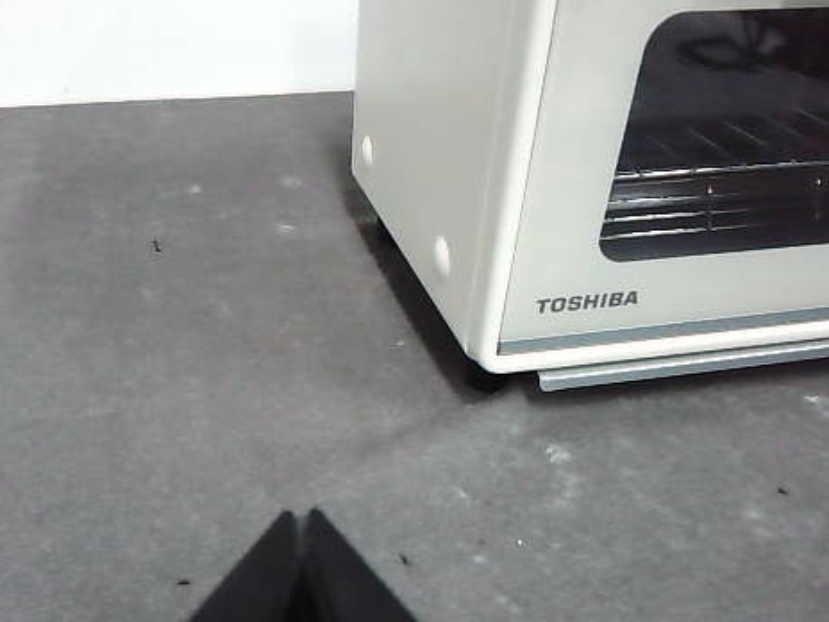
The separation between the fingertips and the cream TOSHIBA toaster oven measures 20 centimetres.
